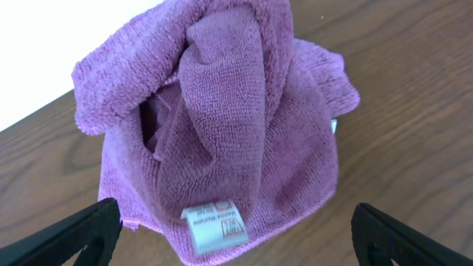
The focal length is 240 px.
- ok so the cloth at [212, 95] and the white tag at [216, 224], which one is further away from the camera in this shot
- The cloth is the farther one.
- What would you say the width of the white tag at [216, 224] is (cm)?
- Somewhere near 2.0 cm.
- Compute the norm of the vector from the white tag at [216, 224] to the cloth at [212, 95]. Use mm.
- I'd say 58 mm.
